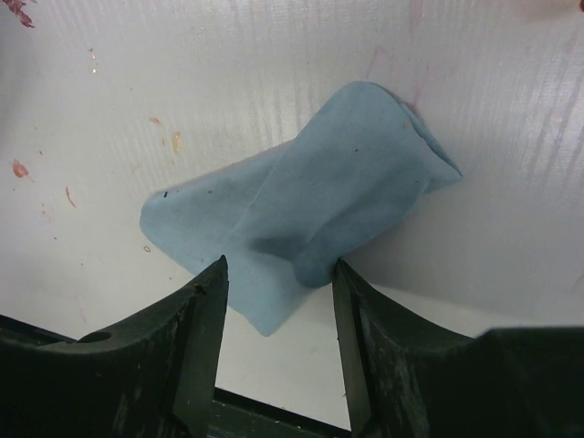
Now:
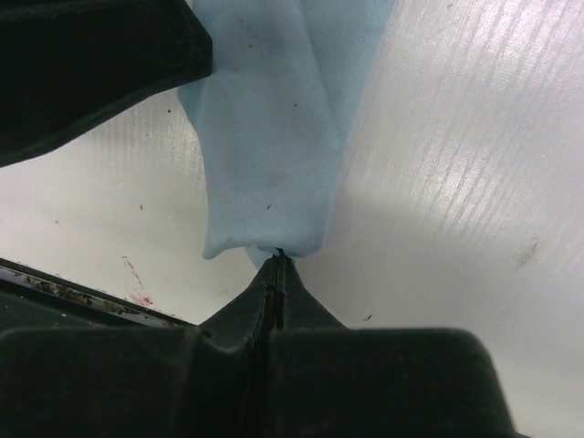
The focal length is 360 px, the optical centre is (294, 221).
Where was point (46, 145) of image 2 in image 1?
moved
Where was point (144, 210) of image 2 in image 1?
hidden
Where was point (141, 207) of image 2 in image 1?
hidden
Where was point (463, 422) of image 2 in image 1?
on the gripper
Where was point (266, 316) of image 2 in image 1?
on the gripper
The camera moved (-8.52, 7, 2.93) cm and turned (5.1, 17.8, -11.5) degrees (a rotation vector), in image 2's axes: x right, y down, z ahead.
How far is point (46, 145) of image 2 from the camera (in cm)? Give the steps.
Same point in image 1: it moved, so can't triangulate
Depth: about 7.3 cm
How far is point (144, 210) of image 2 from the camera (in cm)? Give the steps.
Same point in image 1: hidden, so can't triangulate
Depth: about 15.5 cm
